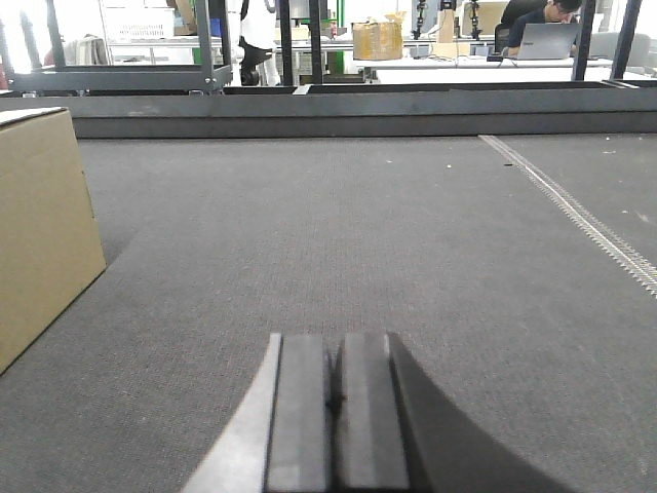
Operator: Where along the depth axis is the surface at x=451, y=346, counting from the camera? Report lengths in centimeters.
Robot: 36.7 centimeters
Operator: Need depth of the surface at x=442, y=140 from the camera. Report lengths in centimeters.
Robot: 96.9 centimeters
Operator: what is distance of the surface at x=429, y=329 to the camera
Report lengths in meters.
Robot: 0.389 meters
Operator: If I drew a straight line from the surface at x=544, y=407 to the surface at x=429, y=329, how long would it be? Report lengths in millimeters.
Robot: 101 millimeters
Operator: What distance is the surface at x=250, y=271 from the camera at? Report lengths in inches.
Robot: 19.1 inches
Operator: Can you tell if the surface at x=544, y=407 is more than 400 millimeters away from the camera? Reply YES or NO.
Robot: NO
